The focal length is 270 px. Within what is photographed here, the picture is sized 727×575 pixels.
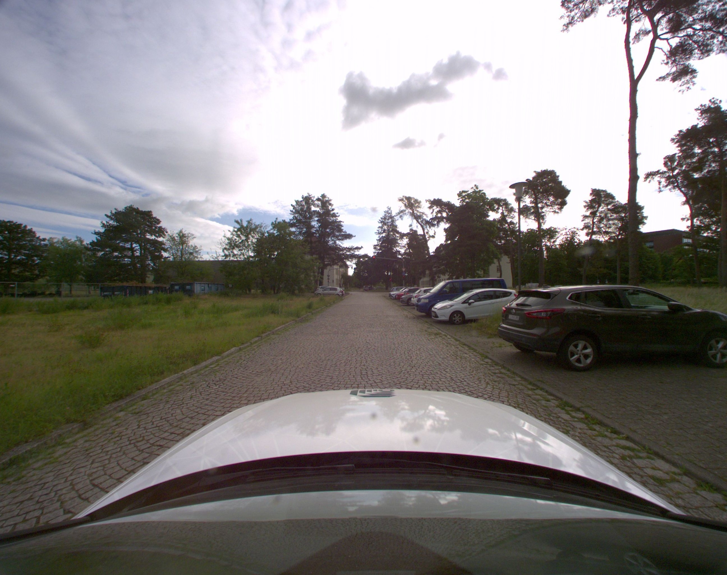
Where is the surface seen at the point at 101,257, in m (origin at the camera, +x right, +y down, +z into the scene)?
(-50.08, -5.24, 51.00)

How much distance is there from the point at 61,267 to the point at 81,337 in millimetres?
76007

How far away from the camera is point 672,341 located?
5125mm

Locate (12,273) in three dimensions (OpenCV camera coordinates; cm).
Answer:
(-8106, -285, 6188)

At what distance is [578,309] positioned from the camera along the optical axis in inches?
200

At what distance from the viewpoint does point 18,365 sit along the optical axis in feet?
17.4

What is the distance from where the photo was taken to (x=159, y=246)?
210 feet

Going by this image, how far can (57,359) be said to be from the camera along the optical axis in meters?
5.61

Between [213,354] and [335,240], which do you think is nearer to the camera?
[213,354]

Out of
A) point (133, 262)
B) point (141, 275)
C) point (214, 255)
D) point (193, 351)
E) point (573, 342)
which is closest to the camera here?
point (573, 342)

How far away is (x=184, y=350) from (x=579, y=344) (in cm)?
796

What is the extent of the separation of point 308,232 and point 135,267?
3378cm

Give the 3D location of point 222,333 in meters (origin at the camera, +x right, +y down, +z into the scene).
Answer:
(-4.61, 1.48, 8.57)

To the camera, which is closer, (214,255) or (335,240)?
(214,255)

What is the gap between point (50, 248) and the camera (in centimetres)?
5921

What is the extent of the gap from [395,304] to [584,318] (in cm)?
1915

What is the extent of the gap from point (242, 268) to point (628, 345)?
3407 centimetres

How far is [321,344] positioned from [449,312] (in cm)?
624

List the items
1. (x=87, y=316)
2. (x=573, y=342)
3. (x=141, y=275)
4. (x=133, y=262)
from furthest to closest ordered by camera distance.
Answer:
(x=141, y=275)
(x=133, y=262)
(x=87, y=316)
(x=573, y=342)

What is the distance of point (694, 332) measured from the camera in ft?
16.7

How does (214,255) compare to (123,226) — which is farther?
(123,226)

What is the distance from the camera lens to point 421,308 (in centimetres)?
1407

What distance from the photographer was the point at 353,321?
12132 millimetres
